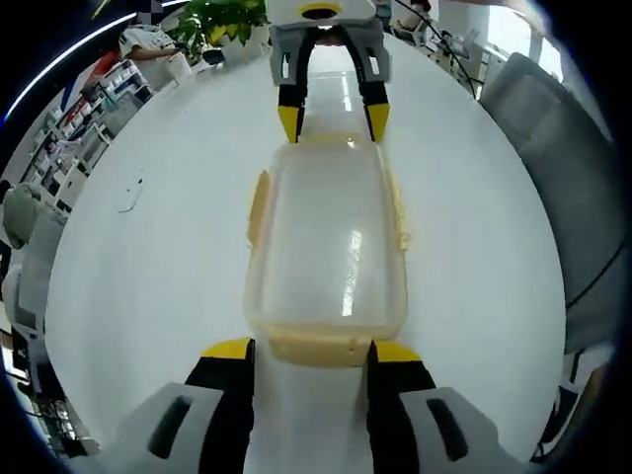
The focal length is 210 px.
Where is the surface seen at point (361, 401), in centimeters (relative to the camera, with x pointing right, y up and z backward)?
(3.3, -10.2, -10.6)

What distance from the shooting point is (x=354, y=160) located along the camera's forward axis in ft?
0.600

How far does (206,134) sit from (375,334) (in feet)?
1.077

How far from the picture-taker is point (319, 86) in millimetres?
268

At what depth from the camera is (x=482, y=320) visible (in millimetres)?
111

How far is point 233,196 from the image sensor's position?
0.623 feet

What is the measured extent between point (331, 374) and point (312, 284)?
64 millimetres

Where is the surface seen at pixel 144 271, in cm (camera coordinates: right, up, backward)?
(-18.2, -2.8, -17.4)

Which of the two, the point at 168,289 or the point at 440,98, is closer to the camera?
the point at 168,289

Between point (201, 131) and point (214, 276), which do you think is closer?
point (214, 276)

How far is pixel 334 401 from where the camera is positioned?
10.9cm

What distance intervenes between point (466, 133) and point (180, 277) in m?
0.369

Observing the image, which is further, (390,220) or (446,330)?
(390,220)

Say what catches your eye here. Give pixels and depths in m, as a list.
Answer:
- near-end latch [314, 347]: 0.109 m
- white table [148, 286]: 0.165 m

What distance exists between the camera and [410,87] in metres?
0.245

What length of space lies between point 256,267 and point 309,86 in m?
0.305

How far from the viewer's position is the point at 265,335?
5.28 inches

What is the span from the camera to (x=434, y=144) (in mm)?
184
